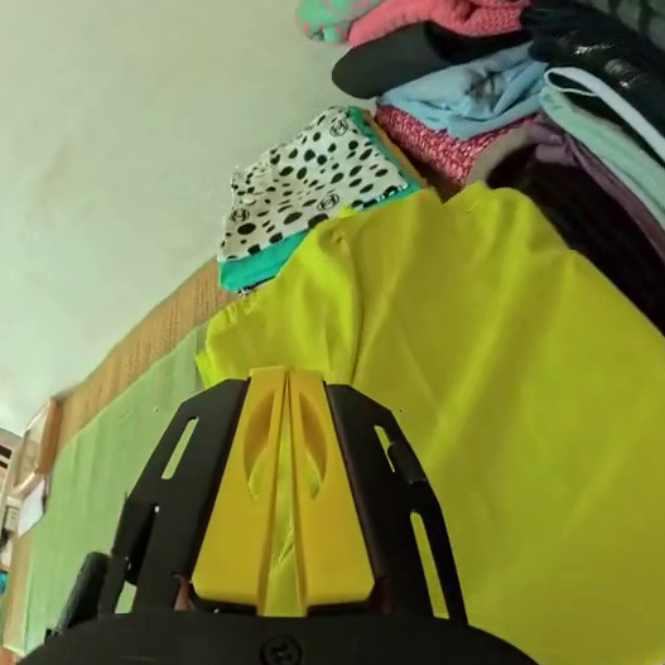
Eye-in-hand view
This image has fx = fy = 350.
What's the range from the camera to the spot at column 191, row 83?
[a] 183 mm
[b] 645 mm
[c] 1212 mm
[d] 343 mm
b
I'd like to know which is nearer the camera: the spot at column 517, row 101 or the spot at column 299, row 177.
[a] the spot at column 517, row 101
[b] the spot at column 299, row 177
a
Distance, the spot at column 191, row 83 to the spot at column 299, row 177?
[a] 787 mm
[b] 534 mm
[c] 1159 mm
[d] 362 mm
d
